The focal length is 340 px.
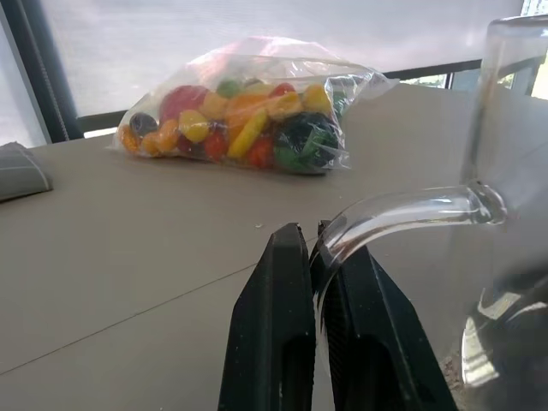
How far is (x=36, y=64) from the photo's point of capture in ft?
1.84

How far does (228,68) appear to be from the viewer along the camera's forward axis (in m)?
0.42

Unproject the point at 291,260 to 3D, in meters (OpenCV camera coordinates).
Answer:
(0.004, 0.011, 0.073)

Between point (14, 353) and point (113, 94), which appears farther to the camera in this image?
point (113, 94)

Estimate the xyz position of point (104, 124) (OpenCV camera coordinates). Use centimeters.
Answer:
(-32.1, -16.0, 63.6)

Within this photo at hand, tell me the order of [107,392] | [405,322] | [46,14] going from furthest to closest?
[46,14] > [107,392] > [405,322]

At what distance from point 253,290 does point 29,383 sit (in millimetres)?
127

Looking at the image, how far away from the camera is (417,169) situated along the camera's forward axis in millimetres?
305

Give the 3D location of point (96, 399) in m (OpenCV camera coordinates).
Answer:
(-0.067, 0.072, 0.127)

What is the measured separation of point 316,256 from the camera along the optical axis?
0.260ft

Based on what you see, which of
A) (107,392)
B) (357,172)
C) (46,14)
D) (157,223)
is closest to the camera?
(107,392)

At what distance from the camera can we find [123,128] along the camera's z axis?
36.6 centimetres

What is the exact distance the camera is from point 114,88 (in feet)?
2.07

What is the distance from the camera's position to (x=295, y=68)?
0.41m

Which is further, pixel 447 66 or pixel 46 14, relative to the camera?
pixel 447 66

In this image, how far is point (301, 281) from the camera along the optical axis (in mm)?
68

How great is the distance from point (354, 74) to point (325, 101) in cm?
10.4

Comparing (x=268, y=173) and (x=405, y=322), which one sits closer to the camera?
(x=405, y=322)

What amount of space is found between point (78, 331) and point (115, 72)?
1.956 feet

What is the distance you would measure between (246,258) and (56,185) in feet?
0.76

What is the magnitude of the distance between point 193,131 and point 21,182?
0.521 feet

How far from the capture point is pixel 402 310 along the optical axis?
65 mm

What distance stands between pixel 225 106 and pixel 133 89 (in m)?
0.41
